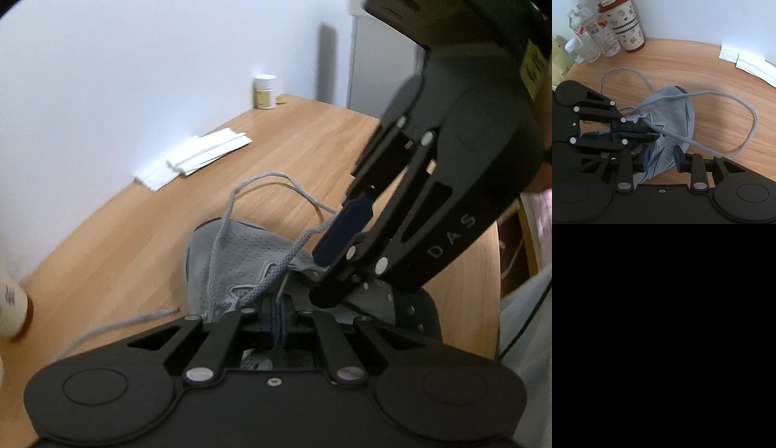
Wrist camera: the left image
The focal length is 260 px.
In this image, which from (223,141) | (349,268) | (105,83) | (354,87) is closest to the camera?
(349,268)

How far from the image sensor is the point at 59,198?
236mm

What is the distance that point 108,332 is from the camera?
188 millimetres

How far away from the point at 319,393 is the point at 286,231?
8.76 inches

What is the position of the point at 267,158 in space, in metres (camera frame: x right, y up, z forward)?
(-0.011, 0.109, 0.364)

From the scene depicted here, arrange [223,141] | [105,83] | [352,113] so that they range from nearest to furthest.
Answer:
1. [105,83]
2. [223,141]
3. [352,113]

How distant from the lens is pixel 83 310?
0.199 metres

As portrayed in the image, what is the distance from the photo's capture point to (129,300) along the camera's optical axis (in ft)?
0.696

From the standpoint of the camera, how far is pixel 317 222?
0.911 feet

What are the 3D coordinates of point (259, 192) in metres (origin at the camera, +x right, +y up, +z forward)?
(-0.020, 0.052, 0.313)

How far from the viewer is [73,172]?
0.794 feet

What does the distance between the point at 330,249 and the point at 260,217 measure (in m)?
0.128

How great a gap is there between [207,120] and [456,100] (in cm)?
41.7

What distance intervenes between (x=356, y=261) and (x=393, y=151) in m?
0.072

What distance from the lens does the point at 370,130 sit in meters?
0.441

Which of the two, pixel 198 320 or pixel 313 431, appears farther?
pixel 198 320

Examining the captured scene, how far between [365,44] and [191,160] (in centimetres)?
54.7

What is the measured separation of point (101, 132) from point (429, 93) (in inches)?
13.41

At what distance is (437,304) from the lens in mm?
207

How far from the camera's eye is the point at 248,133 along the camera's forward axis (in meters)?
0.422

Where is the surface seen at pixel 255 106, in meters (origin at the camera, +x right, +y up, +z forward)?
(-0.045, 0.272, 0.504)

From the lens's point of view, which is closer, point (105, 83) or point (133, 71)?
point (105, 83)
